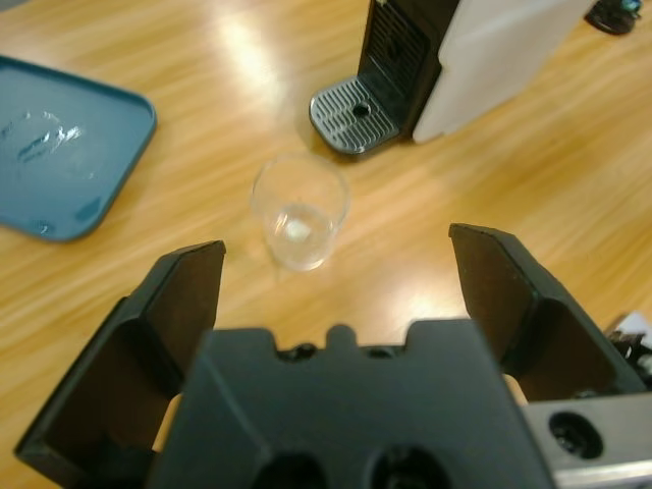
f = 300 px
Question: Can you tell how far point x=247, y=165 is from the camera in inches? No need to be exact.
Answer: Maybe 12 inches.

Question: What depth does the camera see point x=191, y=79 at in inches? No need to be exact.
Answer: It's 13 inches away.

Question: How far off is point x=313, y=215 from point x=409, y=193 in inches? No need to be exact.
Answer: About 4 inches.

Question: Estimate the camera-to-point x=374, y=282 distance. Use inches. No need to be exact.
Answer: Roughly 12 inches.

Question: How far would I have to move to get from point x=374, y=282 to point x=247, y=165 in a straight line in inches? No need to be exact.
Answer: approx 7 inches

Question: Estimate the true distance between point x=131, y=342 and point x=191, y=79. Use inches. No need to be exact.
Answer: That's roughly 14 inches.

